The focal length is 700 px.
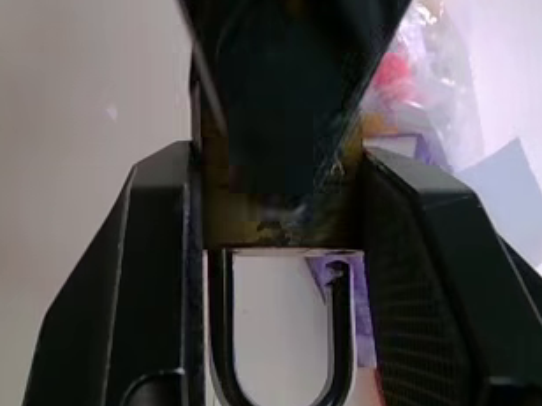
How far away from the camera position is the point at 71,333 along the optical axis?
6.4 cm

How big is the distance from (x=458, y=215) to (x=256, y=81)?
0.025 meters

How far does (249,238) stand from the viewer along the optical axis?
90 millimetres

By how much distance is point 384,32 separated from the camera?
2.77 inches

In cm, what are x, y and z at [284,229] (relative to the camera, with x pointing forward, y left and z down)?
(9.1, -0.2, 0.3)

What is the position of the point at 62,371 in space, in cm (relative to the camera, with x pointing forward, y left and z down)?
(6.1, 1.8, 1.5)

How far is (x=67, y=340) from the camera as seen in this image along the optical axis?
0.063m

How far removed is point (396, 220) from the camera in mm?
81

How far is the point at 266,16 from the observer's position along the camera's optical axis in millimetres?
68

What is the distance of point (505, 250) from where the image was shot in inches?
2.85

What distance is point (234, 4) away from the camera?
0.223 feet

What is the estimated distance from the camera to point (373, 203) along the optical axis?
0.090m

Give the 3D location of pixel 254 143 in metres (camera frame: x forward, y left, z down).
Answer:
(0.076, 0.002, -0.007)
